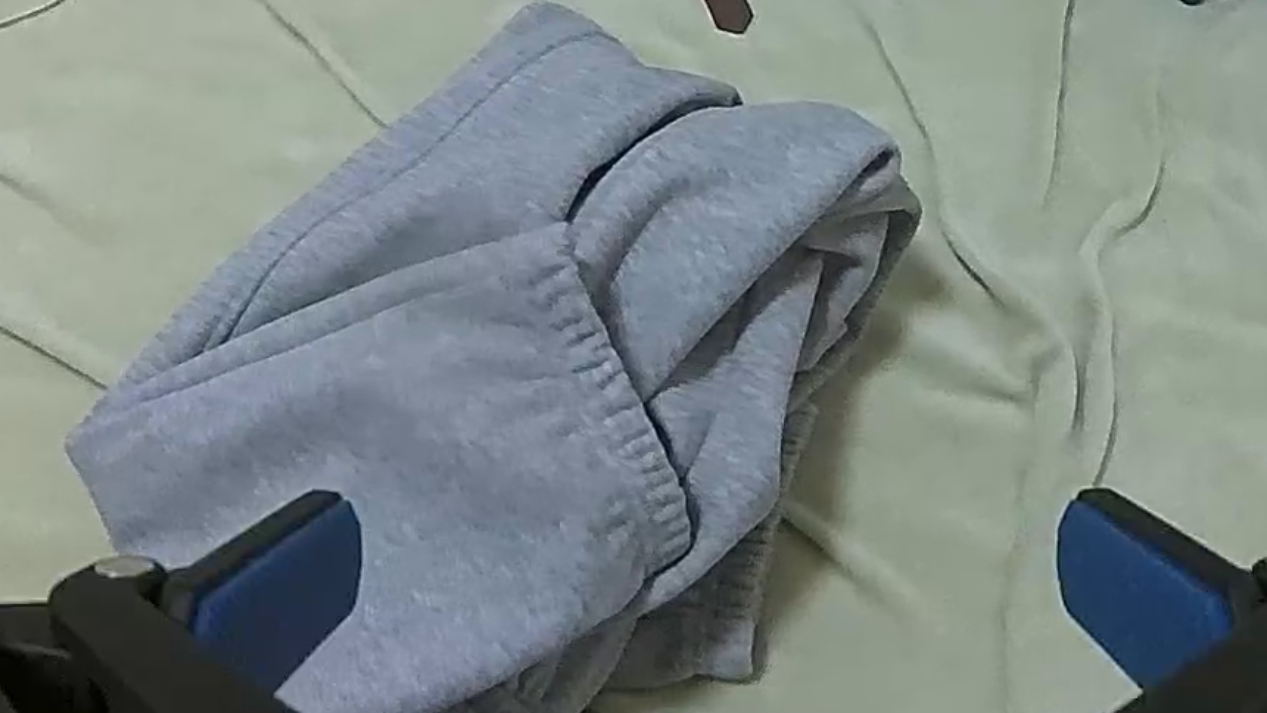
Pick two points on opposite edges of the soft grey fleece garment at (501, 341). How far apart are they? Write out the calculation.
Real size ≈ 27.1 cm
Opposite edges: (326, 180), (762, 581)
Apparent size = √((762 − 326)² + (581 − 180)²) = 592 px
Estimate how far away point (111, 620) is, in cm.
7.5
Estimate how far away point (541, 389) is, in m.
0.398
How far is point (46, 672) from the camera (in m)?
0.075
